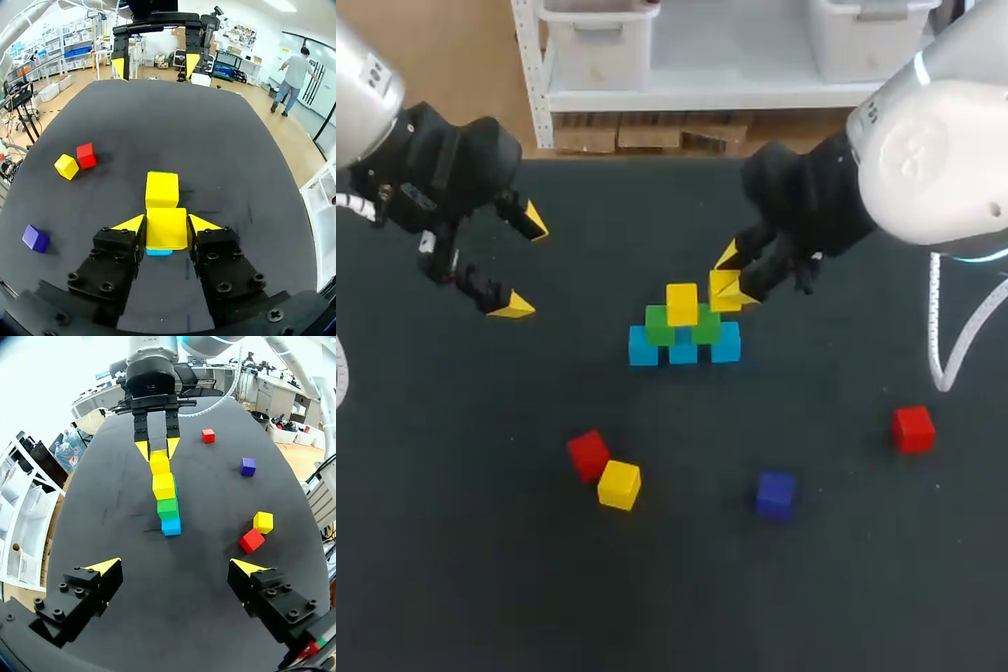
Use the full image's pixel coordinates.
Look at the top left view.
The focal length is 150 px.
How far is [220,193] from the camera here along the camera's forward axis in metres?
0.241

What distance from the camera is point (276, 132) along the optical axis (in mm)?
1848

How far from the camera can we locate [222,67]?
2.971 metres

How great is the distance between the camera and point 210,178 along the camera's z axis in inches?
10.23

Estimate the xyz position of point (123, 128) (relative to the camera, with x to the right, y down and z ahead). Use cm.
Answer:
(-10.2, -9.0, 32.2)

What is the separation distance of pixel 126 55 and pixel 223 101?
16.30 inches

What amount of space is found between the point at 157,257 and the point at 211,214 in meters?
0.105

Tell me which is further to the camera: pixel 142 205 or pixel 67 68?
pixel 67 68

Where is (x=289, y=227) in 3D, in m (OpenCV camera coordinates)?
(0.237, 0.121, 0.200)

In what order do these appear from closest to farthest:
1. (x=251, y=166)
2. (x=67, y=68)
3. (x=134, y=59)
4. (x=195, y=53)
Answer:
(x=195, y=53) → (x=251, y=166) → (x=134, y=59) → (x=67, y=68)

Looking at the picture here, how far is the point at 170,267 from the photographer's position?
0.163 m

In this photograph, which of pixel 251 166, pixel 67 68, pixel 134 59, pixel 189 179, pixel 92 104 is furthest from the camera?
pixel 67 68

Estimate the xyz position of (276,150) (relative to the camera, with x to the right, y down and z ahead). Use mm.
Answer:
(306, -46, 336)

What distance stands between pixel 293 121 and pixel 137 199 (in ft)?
12.399

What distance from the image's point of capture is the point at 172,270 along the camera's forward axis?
0.527ft

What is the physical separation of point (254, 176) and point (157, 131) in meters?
0.233

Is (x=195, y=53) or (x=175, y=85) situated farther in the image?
(x=175, y=85)

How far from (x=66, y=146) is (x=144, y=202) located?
0.221 m

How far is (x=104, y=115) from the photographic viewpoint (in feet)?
1.138

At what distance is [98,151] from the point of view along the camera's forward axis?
0.273 meters

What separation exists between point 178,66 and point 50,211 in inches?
144.93

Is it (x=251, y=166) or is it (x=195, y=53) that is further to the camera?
(x=251, y=166)

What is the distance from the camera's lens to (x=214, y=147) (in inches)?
12.19
